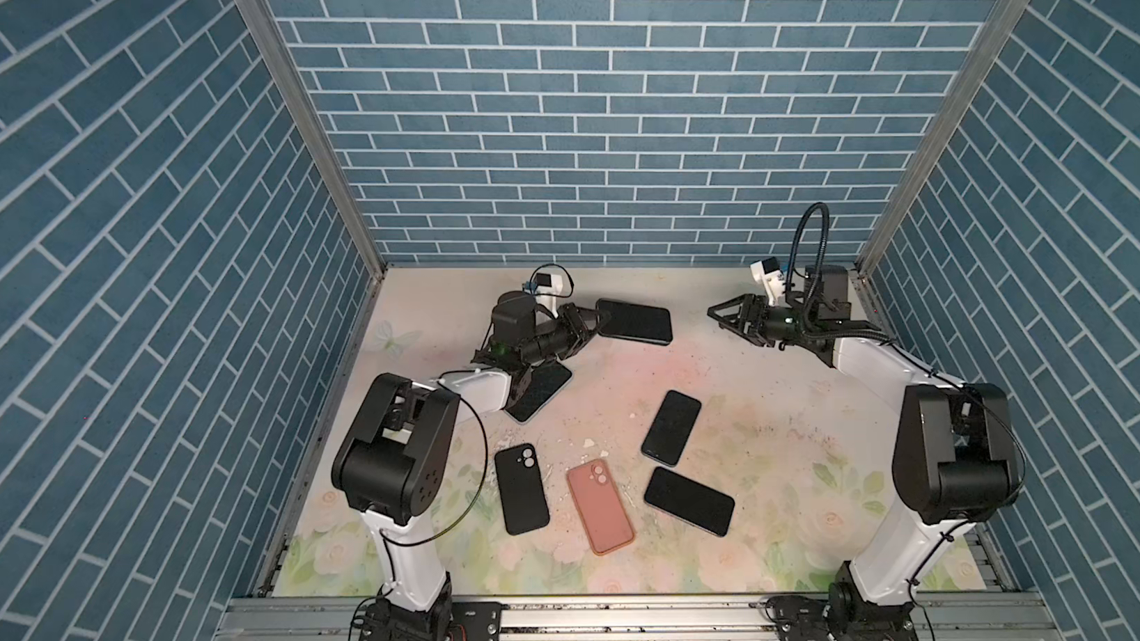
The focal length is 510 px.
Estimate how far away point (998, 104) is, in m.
0.864
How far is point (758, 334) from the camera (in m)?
0.838
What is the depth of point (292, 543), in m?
0.837
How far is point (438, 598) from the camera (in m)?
0.655
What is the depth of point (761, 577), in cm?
80.6
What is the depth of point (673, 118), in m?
0.976
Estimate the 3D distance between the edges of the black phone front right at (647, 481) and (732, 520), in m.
0.152
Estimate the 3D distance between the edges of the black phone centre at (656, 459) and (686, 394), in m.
0.146
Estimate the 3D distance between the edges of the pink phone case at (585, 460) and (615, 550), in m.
0.156
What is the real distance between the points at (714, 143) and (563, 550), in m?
0.799
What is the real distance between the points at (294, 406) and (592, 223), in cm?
70.8
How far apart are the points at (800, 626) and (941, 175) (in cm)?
86.4
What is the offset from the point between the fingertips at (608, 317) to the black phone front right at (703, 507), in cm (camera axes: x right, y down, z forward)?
16.5, 33.2, -1.6
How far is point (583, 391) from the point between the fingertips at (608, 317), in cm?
19.6
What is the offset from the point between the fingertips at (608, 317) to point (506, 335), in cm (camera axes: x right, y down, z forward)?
-15.2, 2.6, -15.8
